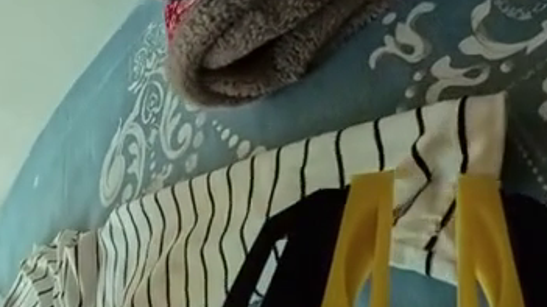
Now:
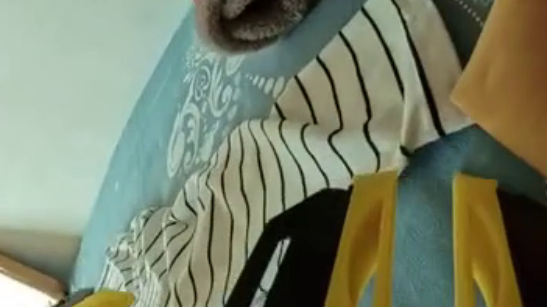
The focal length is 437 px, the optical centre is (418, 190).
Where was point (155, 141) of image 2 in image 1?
[86, 150]
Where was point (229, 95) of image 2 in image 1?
[188, 137]
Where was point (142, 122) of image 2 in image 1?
[73, 119]
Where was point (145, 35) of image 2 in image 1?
[91, 19]
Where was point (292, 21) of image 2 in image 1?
[284, 81]
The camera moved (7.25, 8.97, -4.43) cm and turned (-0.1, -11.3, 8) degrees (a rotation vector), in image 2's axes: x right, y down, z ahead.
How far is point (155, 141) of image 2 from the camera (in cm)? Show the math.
In image 1: (86, 150)
Lens distortion: too large to triangulate
Estimated depth ≈ 70.5 cm
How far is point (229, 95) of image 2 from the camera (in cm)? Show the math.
In image 1: (188, 137)
Lens distortion: too large to triangulate
Estimated depth ≈ 50.9 cm
